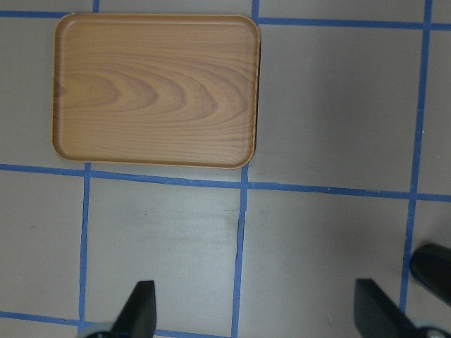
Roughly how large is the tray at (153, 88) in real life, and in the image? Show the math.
True span ≈ 30.7 cm
Edge pixels: (54, 85), (256, 92)
Span in the image = √((256 − 54)² + (92 − 85)²) = 202 px
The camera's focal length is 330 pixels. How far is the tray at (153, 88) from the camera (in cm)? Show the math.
Distance = focal length × true span ÷ span in the image = 330 × 30.7 ÷ 202 = 50.2 cm
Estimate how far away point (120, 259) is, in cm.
50.2
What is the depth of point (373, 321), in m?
0.127
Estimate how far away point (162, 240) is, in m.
0.496
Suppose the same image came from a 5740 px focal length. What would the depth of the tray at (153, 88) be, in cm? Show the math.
Distance = focal length × true span ÷ span in the image = 5740 × 30.7 ÷ 202 = 872.4 cm
